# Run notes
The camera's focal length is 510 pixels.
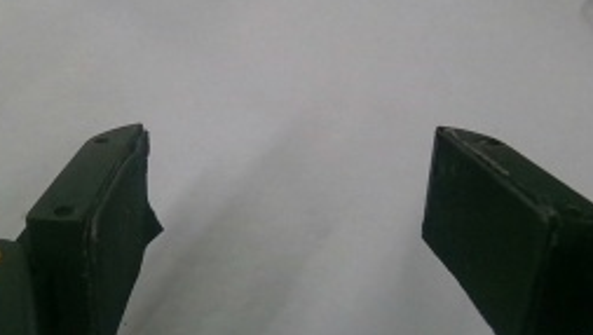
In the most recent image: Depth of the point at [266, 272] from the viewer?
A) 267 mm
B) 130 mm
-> B) 130 mm
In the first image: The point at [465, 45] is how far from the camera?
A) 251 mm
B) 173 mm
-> B) 173 mm
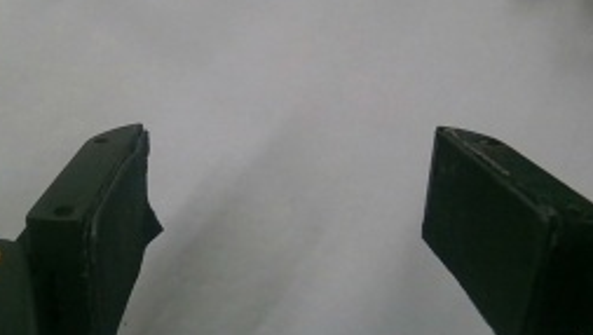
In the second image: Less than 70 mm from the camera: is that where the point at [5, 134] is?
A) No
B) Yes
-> A) No
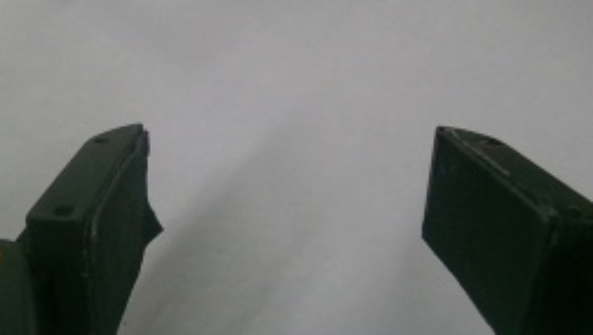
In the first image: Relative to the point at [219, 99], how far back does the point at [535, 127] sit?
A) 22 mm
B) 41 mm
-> A) 22 mm
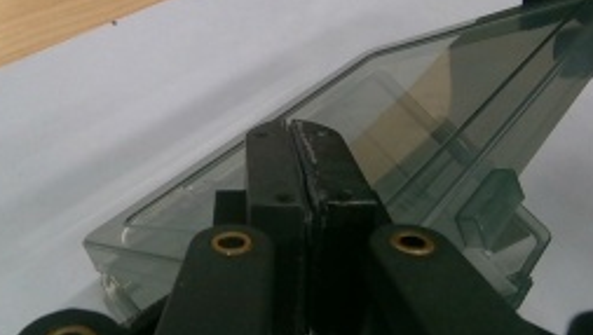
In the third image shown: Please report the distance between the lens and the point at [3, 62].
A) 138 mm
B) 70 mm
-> A) 138 mm
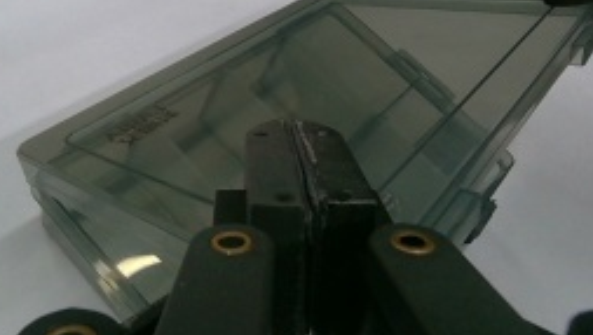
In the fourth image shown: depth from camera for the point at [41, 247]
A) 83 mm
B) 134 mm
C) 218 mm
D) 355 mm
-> C) 218 mm
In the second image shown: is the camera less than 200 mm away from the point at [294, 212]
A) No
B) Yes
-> B) Yes
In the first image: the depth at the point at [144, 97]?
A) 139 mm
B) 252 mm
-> A) 139 mm
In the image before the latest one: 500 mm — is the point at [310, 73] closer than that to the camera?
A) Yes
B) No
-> A) Yes
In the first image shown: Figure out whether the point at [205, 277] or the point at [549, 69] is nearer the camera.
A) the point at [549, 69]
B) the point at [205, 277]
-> B) the point at [205, 277]
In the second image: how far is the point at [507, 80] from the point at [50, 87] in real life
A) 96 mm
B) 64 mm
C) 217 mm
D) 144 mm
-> D) 144 mm
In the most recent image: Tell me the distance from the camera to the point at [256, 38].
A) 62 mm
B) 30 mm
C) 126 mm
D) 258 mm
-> D) 258 mm
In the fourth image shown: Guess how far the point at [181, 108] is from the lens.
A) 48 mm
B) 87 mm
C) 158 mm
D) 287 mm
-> D) 287 mm
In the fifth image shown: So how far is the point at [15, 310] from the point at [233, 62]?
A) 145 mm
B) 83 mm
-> A) 145 mm
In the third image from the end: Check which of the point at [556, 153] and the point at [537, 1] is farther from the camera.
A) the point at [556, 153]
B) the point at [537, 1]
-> B) the point at [537, 1]
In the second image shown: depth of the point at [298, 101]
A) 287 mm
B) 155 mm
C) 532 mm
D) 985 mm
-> B) 155 mm
